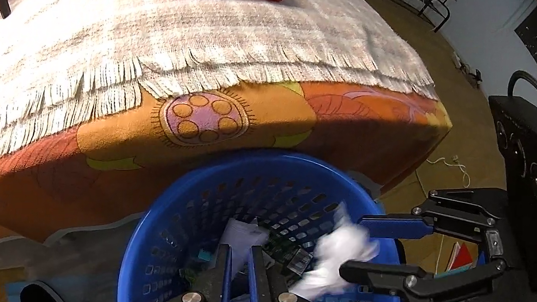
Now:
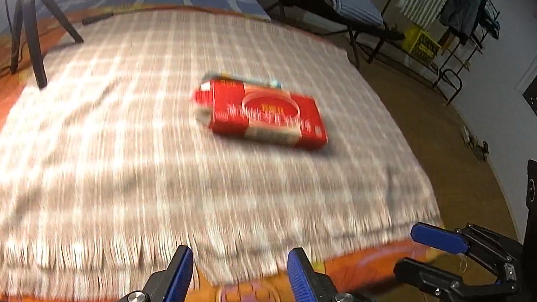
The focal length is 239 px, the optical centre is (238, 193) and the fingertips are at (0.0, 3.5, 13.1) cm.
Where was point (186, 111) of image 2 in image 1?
out of view
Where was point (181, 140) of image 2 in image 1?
[131, 0]
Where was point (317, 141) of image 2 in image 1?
out of view
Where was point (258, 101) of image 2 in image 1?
out of view
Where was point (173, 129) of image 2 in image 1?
out of view
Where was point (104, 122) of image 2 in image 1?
[59, 11]
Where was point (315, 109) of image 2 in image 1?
out of view
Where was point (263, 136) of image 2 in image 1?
out of view
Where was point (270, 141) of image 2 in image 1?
out of view
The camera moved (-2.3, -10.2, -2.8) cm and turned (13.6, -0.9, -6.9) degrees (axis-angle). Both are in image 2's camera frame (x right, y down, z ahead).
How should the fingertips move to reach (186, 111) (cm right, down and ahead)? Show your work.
Same point in image 1: out of view, so can't triangulate
Estimated depth: about 24.8 cm
Right of the camera: about -5.7 cm
Down from the camera: about -9.0 cm
From the fingertips = (right, down, depth) - fingertips = (-5.7, -9.0, 24.8) - (0.0, 3.5, 13.1) = (-5.7, -12.5, 11.7) cm
Between the fingers? no
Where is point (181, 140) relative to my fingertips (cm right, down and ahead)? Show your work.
Same point in image 1: (131, 0)
Lens distortion: too large to triangulate
Estimated depth: about 22.6 cm
Right of the camera: about -5.6 cm
Down from the camera: about -5.2 cm
From the fingertips = (right, down, depth) - fingertips = (-5.6, -5.2, 22.6) - (0.0, 3.5, 13.1) = (-5.6, -8.7, 9.5) cm
Between the fingers? no
